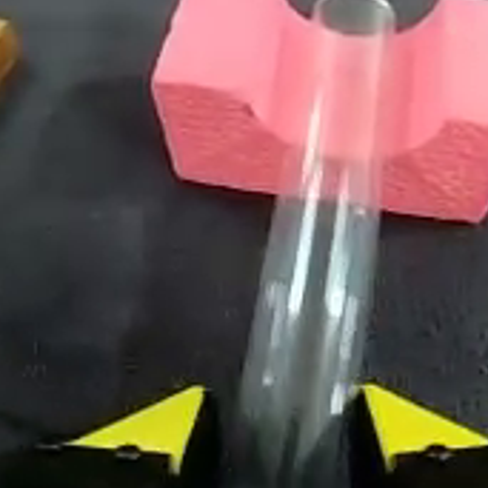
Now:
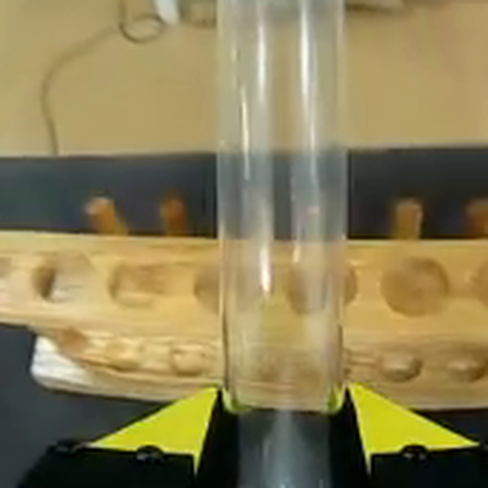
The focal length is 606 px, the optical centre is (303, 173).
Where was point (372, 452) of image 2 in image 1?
on the gripper
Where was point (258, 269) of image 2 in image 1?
moved
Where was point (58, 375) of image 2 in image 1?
out of view
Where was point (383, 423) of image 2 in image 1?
on the gripper
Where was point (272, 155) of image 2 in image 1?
moved
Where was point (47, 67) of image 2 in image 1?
out of view
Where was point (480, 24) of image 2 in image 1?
out of view
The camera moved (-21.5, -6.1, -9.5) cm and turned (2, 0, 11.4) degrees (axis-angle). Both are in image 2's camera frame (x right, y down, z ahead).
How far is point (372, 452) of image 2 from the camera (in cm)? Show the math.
Match in image 1: it moves with the camera, so can't triangulate
Estimated depth: about 8.5 cm
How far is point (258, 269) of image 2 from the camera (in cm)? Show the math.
Match in image 1: it moved, so can't triangulate
Estimated depth: about 10.1 cm
